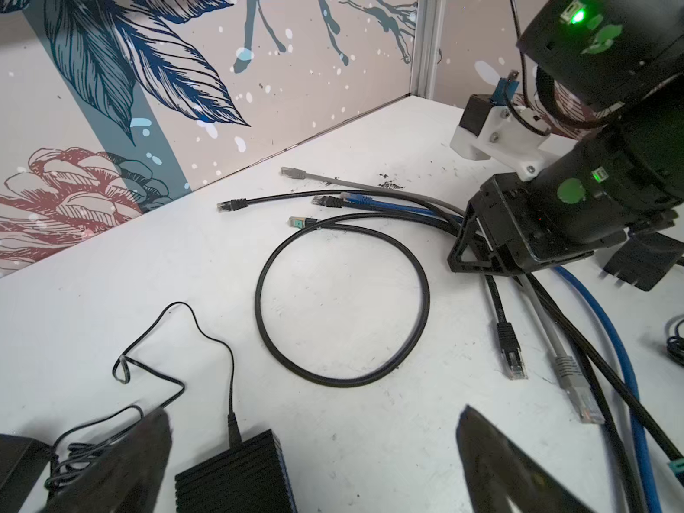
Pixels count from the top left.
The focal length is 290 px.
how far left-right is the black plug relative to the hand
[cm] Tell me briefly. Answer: I'd say 15.9 centimeters to the right.
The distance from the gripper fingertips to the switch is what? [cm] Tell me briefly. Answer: That's about 12.8 centimeters.
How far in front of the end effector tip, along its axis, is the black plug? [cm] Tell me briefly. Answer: 10.7 centimeters.
